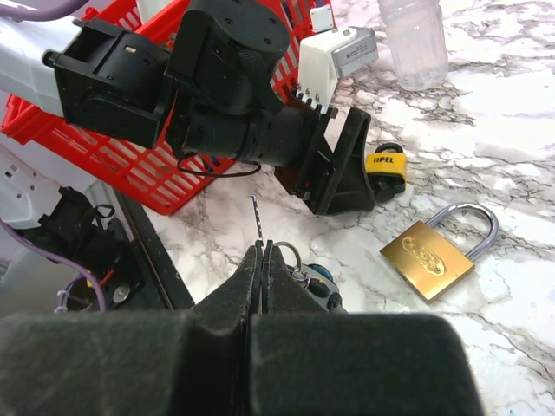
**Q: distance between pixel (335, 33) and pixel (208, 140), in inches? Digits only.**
5.4

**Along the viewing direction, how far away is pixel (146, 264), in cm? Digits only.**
50.9

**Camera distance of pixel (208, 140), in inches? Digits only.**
10.7

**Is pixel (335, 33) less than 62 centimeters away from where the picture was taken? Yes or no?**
yes

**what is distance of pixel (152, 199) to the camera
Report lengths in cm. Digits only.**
50.6

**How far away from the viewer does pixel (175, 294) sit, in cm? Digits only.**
44.7

